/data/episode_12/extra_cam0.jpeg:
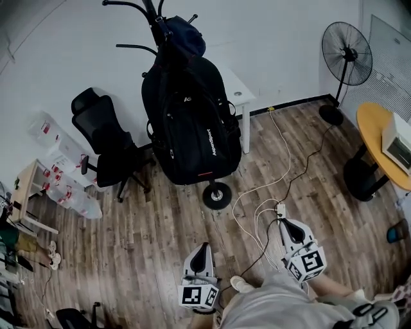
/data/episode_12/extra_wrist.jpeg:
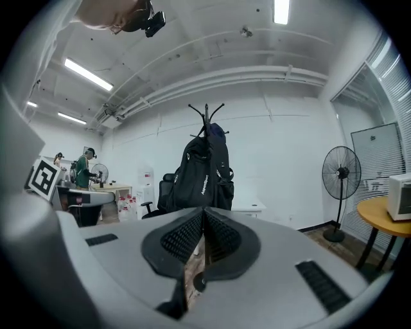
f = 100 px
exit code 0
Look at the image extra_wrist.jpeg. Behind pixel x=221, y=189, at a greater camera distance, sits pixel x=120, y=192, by 1.8 meters.
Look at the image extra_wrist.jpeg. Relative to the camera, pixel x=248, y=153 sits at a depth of 1.6 meters.
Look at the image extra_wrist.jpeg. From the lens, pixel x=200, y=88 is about 1.6 meters away.
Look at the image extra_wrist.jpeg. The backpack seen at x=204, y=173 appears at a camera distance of 0.5 meters.
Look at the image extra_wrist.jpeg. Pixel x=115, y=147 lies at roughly 2.9 meters from the camera.
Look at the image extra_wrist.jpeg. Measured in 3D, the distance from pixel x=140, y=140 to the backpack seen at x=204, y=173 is 2.7 meters.
